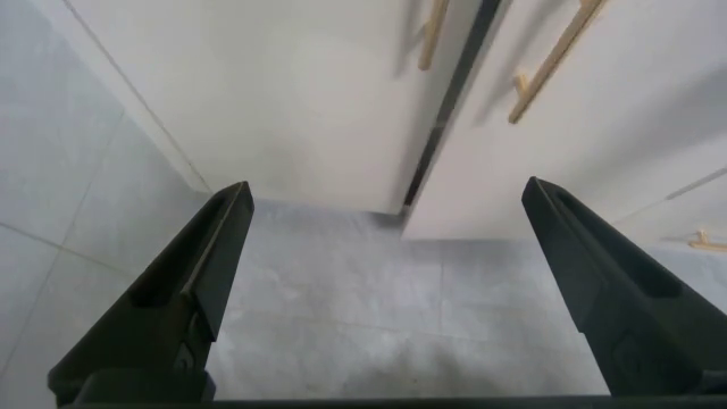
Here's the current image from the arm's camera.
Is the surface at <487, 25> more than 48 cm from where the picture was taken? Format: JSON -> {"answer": false}
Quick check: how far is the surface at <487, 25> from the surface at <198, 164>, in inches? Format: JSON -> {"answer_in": 19.8}
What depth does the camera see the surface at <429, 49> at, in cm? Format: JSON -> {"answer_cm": 33.2}
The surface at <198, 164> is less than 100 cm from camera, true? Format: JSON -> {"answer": true}
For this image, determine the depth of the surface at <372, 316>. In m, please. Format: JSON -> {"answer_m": 0.795}
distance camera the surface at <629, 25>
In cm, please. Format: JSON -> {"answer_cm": 31.9}
